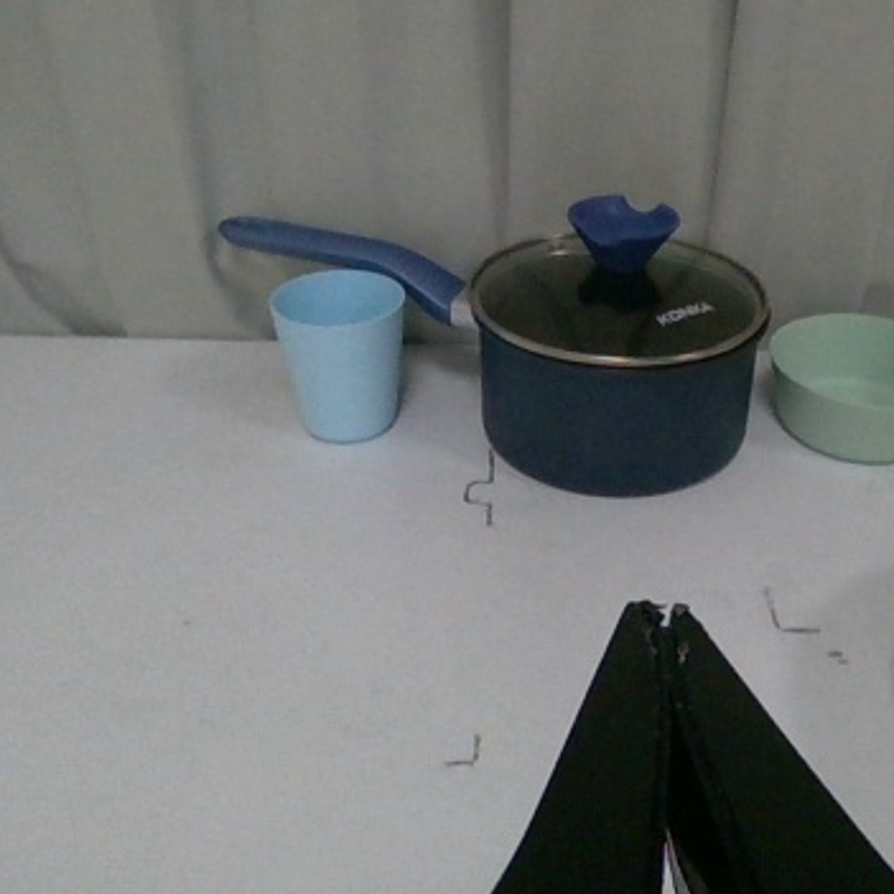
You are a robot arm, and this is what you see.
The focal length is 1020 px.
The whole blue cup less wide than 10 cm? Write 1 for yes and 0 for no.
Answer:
1
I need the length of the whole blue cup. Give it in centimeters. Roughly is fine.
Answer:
Taking its longest dimension, the whole blue cup measures about 11 cm.
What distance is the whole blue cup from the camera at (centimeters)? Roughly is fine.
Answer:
From the viewpoint of this photo, the whole blue cup is 58 cm away.
